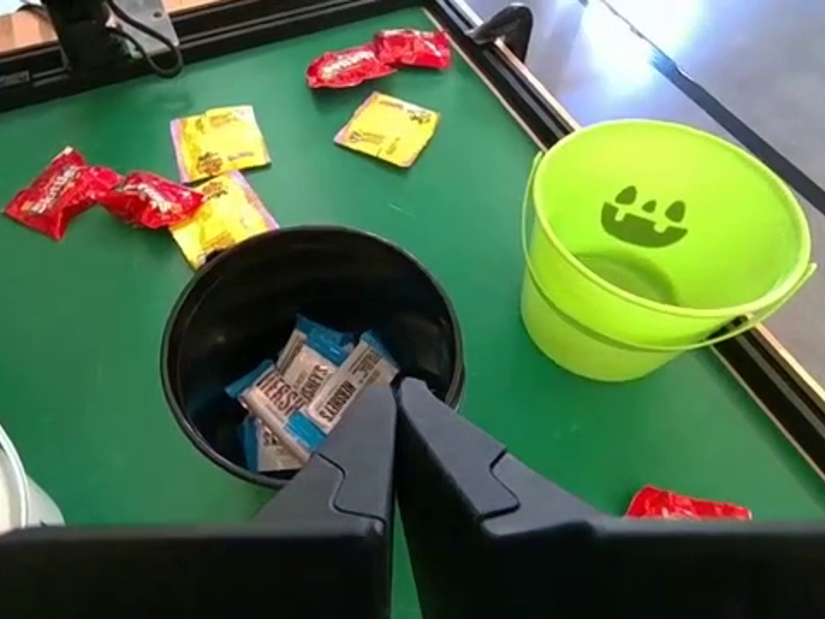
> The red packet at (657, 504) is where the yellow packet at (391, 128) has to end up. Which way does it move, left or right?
right
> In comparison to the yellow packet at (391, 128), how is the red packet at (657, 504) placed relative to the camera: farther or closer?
closer
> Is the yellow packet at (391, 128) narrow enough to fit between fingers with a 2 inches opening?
no
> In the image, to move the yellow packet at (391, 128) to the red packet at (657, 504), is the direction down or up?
down
